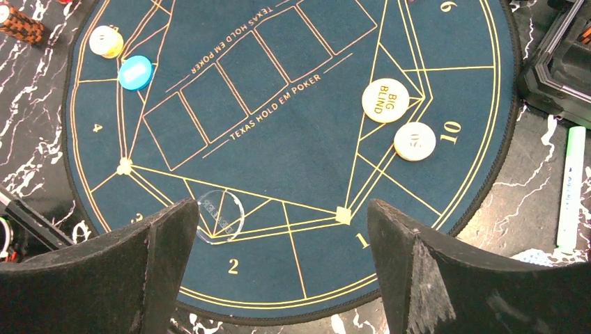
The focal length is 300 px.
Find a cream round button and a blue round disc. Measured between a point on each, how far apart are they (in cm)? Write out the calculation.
Cream round button: pixel (385, 101), depth: about 33.2 cm
Blue round disc: pixel (135, 72), depth: about 40.7 cm
Gap across the image: about 32.1 cm
Depth gap = 40.7 - 33.2 = 7.5 cm
Straight-line distance = sqrt(gap across the image^2 + depth gap^2) = sqrt(32.1^2 + 7.5^2) = 33.0 cm
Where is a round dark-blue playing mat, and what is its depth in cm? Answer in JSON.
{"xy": [278, 160], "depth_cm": 35.4}
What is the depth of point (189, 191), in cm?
37.4
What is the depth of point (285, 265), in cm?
33.7
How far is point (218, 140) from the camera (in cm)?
37.5
